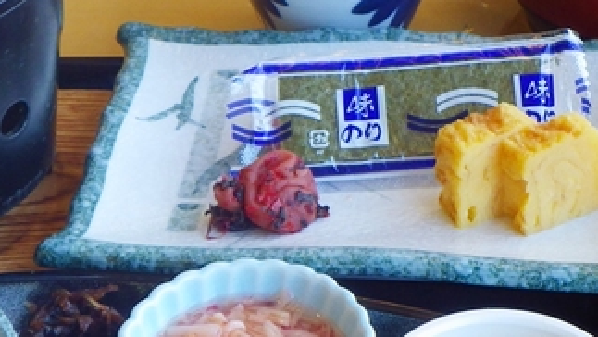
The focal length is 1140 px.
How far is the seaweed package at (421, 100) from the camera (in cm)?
47.4
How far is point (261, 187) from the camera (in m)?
0.427
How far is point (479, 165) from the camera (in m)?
0.423
